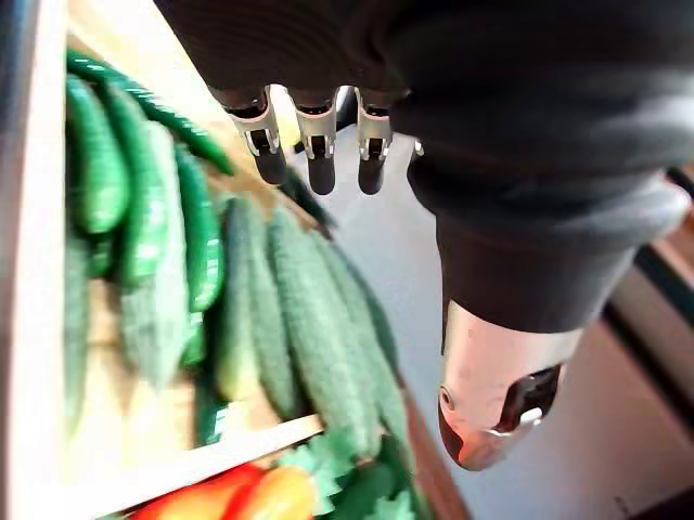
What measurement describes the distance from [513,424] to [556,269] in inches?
1.91

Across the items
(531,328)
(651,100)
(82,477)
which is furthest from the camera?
(82,477)

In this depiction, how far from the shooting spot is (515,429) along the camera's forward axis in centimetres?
9.0

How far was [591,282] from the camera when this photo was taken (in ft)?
0.21

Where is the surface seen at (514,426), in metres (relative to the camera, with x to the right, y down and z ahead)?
(0.043, 0.042, 0.089)

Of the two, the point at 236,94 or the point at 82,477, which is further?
the point at 82,477

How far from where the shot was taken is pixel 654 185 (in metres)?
0.06

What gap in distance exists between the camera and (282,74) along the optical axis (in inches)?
3.14

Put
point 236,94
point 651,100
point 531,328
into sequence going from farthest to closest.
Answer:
point 236,94 → point 531,328 → point 651,100

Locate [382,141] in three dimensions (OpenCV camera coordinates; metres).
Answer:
(0.013, -0.065, 0.164)

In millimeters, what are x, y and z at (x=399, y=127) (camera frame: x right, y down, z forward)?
(9, -28, 65)

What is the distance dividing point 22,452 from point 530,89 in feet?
0.62

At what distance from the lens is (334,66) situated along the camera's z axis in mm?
74

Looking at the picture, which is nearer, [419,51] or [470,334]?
[419,51]

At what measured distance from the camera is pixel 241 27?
0.223 feet

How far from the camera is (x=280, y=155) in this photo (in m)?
0.17

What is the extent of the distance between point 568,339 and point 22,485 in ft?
0.60

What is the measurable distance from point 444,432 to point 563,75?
0.338 ft

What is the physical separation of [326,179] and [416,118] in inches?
5.66

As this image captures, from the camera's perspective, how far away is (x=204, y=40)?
0.07m

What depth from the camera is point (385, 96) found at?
0.13 m

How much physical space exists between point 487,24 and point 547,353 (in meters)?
0.07

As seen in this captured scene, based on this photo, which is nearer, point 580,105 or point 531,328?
point 580,105
